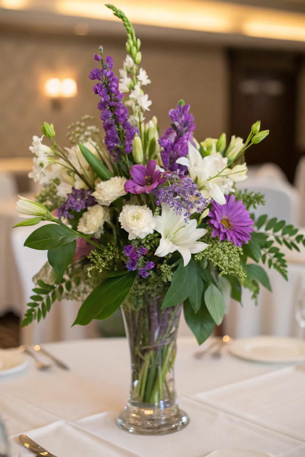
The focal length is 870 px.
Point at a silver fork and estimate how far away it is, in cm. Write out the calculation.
Pixel: (35, 358)
Edges: (20, 346), (47, 369)
Apparent span = √((47 − 20)² + (369 − 346)²) = 35 px
True span ≈ 7.7 cm
Distance = focal length × true span ÷ apparent span = 870 × 7.7 ÷ 35 = 191.4 cm
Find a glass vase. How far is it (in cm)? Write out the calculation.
Pixel: (152, 369)
Edges: (151, 295), (152, 434)
Apparent span = √((152 − 151)² + (434 − 295)²) = 139 px
True span ≈ 24.5 cm
Distance = focal length × true span ÷ apparent span = 870 × 24.5 ÷ 139 = 153.3 cm
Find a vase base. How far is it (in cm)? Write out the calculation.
Pixel: (152, 421)
Edges: (116, 421), (188, 421)
Apparent span = 188 − 116 = 72 px
True span ≈ 12.8 cm
Distance = focal length × true span ÷ apparent span = 870 × 12.8 ÷ 72 = 154.7 cm
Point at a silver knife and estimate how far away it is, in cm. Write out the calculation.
Pixel: (51, 357)
Edges: (34, 346), (68, 369)
Apparent span = √((68 − 34)² + (369 − 346)²) = 41 px
True span ≈ 9.0 cm
Distance = focal length × true span ÷ apparent span = 870 × 9.0 ÷ 41 = 191.0 cm
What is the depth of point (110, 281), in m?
1.48
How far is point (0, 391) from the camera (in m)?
1.74
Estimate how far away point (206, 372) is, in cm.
184.5
